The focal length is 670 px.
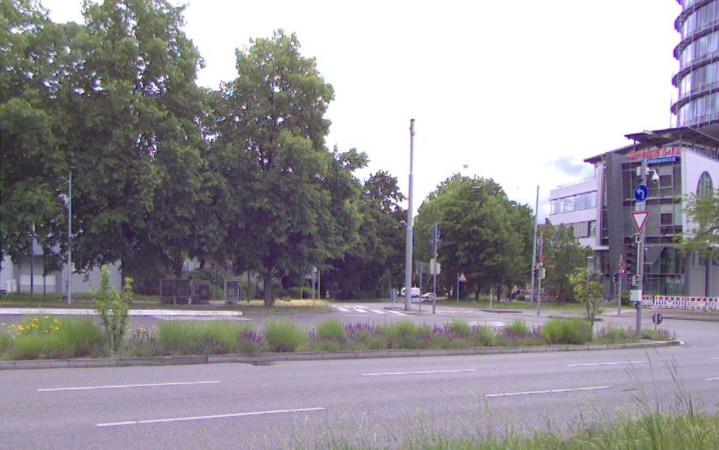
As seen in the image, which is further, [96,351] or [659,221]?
[659,221]

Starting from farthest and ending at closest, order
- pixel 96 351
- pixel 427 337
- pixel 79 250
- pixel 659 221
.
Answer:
pixel 659 221, pixel 79 250, pixel 427 337, pixel 96 351

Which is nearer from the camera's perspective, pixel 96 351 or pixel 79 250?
pixel 96 351

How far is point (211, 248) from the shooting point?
114ft

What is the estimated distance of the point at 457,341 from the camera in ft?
62.6

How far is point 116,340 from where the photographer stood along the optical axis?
1455 centimetres

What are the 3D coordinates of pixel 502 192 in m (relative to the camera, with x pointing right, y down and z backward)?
(14.64, -3.17, -73.37)

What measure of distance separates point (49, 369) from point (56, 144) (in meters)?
22.8

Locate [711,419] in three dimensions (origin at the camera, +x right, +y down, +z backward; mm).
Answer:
(3285, 1781, -6675)

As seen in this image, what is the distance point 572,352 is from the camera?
60.8ft

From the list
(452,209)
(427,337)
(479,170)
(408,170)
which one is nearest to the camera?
(427,337)

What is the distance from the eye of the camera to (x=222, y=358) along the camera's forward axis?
14.1 metres

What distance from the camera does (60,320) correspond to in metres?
13.3

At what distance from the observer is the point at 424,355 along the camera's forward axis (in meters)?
16.4

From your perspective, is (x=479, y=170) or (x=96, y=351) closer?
(x=96, y=351)

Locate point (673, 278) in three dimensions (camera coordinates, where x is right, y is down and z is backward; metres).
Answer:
(33.86, 5.86, -78.08)

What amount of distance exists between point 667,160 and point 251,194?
49374 millimetres

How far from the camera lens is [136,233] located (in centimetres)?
3271

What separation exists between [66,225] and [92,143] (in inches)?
179

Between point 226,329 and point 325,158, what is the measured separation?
853 inches

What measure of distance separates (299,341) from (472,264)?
5449 cm

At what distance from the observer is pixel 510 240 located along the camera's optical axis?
6308 cm

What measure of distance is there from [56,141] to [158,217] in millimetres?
5899
